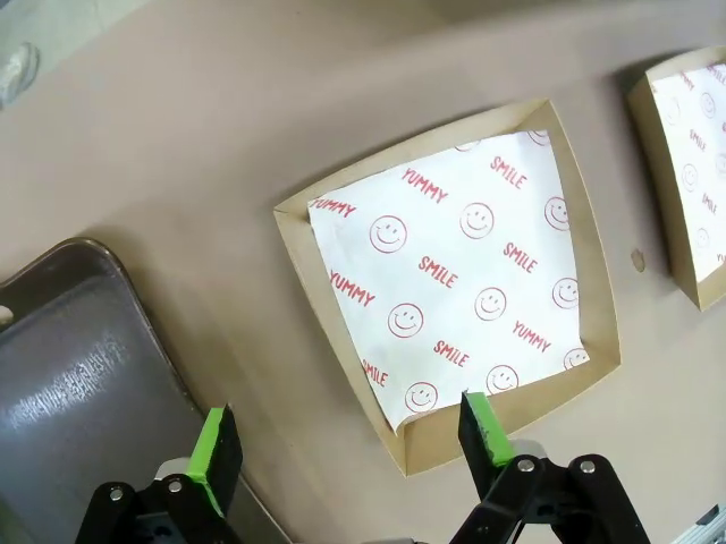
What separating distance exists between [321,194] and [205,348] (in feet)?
0.321

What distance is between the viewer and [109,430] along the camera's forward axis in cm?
19.9

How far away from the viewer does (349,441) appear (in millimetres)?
215

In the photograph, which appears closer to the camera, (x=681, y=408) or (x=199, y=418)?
(x=199, y=418)

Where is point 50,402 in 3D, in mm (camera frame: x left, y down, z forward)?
(194, 78, 194)

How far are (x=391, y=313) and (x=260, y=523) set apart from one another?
15.6 cm

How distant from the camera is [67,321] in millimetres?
187

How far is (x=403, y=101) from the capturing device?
0.603 ft

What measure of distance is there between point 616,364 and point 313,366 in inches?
6.29

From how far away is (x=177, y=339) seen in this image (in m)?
0.197

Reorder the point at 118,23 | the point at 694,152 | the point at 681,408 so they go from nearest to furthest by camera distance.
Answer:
the point at 118,23, the point at 694,152, the point at 681,408

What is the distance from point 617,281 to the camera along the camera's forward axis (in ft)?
0.691

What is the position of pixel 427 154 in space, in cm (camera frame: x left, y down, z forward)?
(-3.0, -5.7, 18.3)

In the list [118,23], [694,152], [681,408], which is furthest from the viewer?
[681,408]

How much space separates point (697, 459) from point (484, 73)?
36.8 centimetres

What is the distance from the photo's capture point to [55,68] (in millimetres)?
163

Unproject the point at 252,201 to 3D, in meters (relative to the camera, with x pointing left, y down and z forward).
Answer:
(0.052, -0.036, 0.187)

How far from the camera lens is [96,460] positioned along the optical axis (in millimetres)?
202

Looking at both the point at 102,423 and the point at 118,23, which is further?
the point at 102,423

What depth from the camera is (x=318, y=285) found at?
189 millimetres

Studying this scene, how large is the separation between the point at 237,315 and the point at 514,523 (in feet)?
0.527

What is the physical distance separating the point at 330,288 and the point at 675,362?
0.246 meters

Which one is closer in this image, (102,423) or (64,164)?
(64,164)
